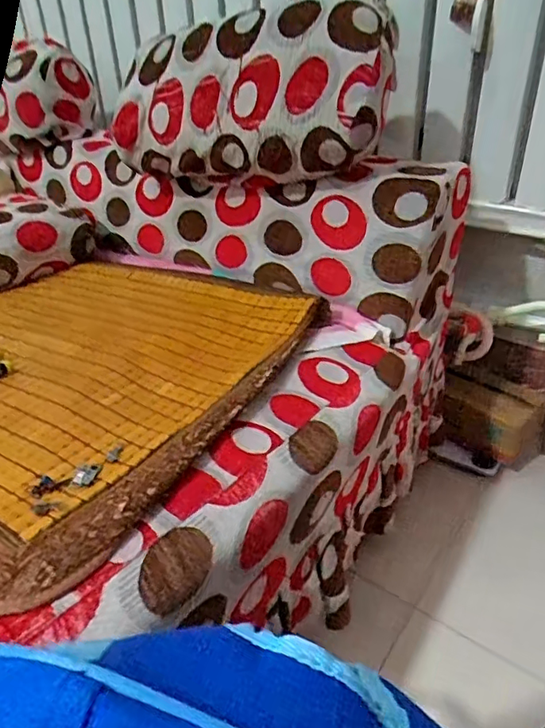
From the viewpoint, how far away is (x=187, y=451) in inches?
21.86

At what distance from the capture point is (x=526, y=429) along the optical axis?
1.180m

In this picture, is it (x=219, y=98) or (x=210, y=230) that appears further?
(x=210, y=230)

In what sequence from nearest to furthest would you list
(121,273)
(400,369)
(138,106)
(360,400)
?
(360,400) → (400,369) → (138,106) → (121,273)

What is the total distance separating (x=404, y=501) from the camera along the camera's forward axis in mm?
994

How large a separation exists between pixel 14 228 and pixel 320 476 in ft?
2.592

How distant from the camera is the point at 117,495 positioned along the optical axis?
1.643 ft

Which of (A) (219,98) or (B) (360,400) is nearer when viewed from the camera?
(B) (360,400)

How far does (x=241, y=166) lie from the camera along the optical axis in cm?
92.7

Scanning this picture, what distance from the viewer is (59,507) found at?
0.490 metres

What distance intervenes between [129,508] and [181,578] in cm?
7.8

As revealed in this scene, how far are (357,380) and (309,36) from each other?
0.506 meters

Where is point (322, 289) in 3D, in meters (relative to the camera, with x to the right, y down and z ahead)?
(0.086, -0.126, 0.908)

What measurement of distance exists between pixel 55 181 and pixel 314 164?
0.774 meters

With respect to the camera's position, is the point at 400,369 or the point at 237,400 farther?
the point at 400,369

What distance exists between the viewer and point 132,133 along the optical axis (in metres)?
0.989

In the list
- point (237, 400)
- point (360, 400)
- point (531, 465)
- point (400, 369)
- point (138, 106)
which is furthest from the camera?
point (531, 465)

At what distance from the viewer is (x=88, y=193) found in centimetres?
129.4

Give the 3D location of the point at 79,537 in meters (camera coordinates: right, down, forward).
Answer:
(-0.163, 0.146, 0.456)

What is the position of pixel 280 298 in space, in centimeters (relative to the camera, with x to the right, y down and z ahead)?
(1.4, -10.6, 86.5)

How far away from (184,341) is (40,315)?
28.8 cm

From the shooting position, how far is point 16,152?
1384 mm

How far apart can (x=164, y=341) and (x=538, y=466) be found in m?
0.907
